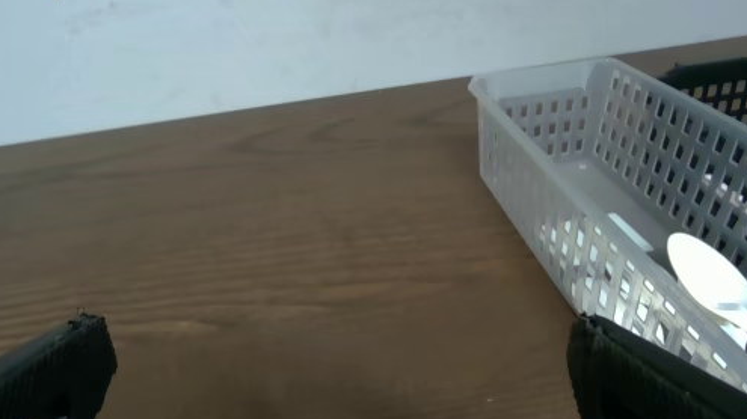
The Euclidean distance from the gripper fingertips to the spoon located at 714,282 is 11.2in.
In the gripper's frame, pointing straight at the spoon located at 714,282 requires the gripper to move down.
